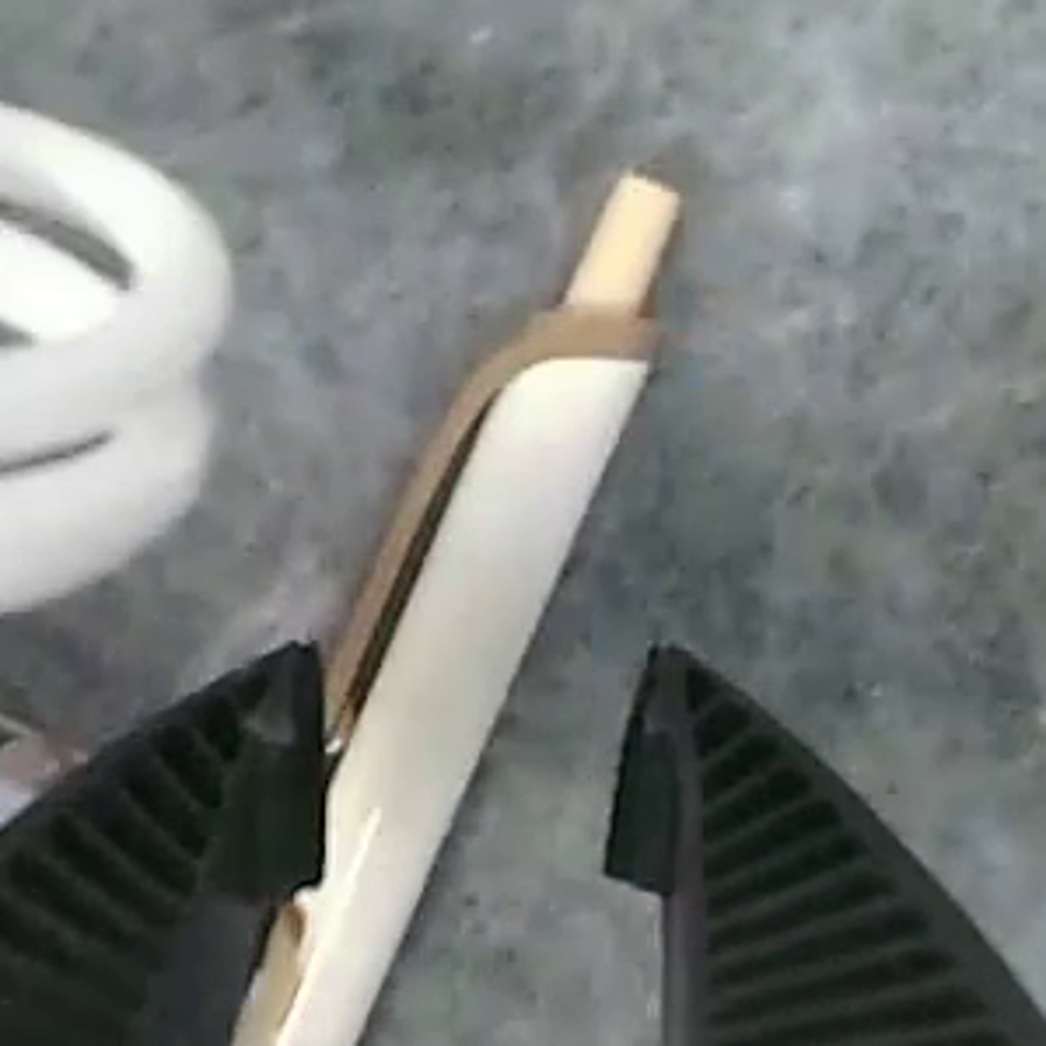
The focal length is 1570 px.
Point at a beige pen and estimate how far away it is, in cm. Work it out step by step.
Position in the image: (498, 498)
Edges: (330, 694), (478, 757)
Apparent span = √((478 - 330)² + (757 - 694)²) = 161 px
Physical span ≈ 1.4 cm
Distance from the camera = focal length × physical span / apparent span = 1570 × 1.4 / 161 = 13.7 cm
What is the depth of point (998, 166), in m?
0.126
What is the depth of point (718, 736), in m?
0.116
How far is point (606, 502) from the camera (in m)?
0.134
